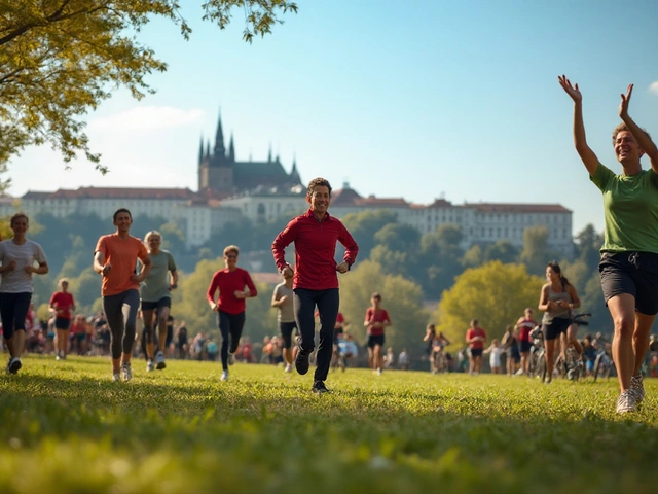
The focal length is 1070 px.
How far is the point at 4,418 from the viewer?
6.50m

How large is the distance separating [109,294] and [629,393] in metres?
6.42

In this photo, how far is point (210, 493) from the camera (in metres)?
3.76

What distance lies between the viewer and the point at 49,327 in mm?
35344

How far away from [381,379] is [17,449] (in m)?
14.6

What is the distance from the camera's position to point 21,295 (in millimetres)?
13141

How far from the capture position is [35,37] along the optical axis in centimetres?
1599

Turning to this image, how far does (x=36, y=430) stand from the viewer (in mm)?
5637

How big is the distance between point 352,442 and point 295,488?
1.90m

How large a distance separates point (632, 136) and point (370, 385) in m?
6.49

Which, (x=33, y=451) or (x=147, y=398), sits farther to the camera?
(x=147, y=398)

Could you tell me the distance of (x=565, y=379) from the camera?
784 inches

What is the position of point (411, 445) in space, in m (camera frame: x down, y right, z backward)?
(1.03, 0.43, -5.59)

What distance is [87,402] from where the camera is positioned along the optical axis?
8.85 m

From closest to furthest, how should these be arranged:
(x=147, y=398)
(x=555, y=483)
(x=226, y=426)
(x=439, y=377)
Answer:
(x=555, y=483) → (x=226, y=426) → (x=147, y=398) → (x=439, y=377)

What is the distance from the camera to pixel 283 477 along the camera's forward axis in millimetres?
4035

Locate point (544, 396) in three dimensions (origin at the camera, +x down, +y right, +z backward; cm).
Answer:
(163, 235, -1169)

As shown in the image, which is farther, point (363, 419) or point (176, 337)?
point (176, 337)

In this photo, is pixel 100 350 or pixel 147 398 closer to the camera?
pixel 147 398

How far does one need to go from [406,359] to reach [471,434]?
180 feet

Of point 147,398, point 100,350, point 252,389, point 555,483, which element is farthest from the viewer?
point 100,350

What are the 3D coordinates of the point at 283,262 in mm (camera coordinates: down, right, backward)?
(160, -459, -10758)

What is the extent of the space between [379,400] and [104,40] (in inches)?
334
